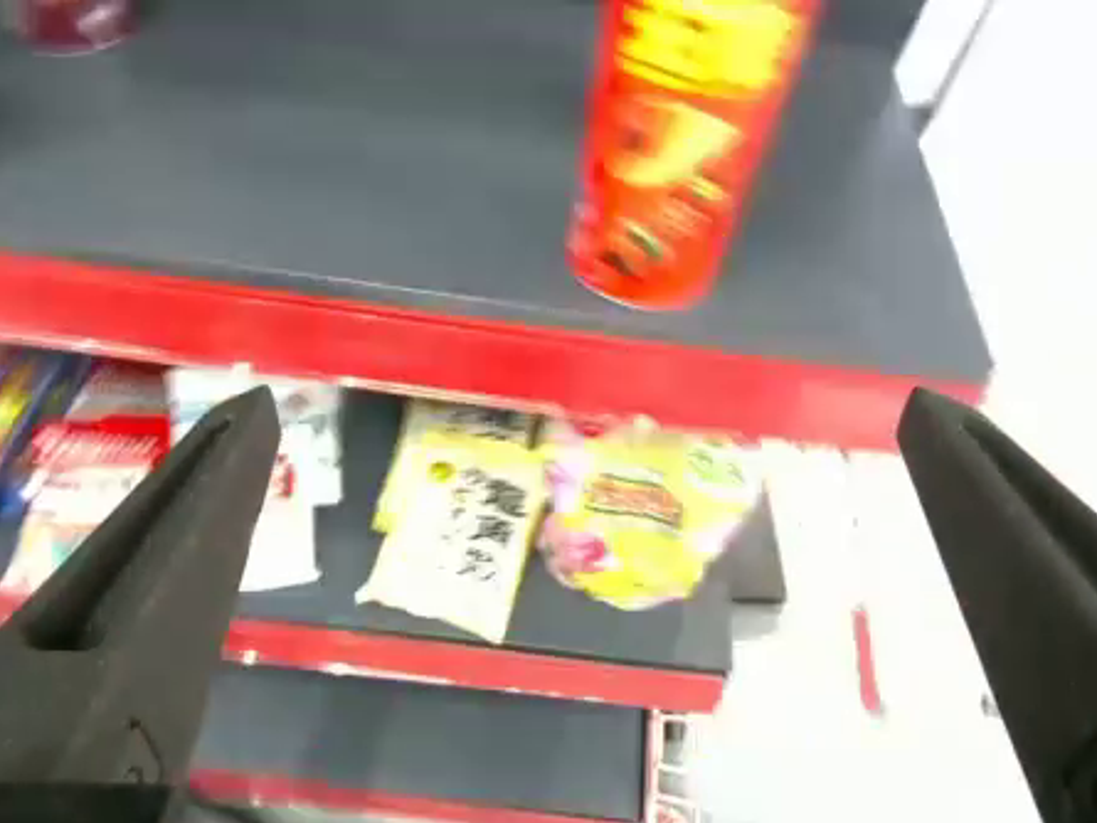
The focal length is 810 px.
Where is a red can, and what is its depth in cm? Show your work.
Position in the image: (686, 136)
Edge pixels: (588, 130), (761, 159)
Size in pixels = sqrt((761 - 588)^2 + (159 - 130)^2) = 175 px
Physical size ≈ 6.7 cm
Distance = focal length * physical size / size in pixels = 810 * 6.7 / 175 = 31.0 cm
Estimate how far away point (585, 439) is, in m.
0.631
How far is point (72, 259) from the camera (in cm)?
35.6
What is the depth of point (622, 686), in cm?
71.2
